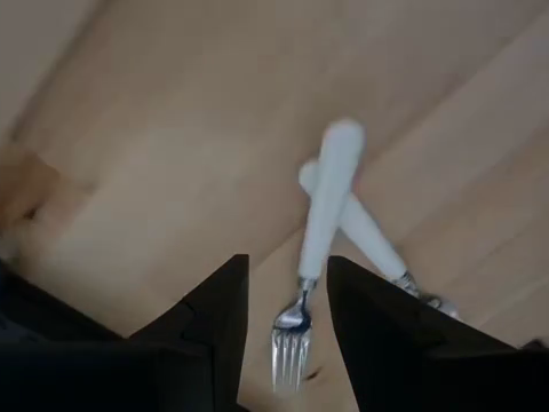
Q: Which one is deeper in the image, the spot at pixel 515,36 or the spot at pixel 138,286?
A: spot at pixel 138,286
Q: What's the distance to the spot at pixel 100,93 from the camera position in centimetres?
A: 16.3
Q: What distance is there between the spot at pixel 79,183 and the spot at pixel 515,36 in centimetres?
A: 21.6
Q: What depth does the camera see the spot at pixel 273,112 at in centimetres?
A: 17.5
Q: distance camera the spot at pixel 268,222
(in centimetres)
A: 20.0
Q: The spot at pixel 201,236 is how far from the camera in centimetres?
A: 20.0
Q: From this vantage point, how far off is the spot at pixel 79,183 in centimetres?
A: 18.0
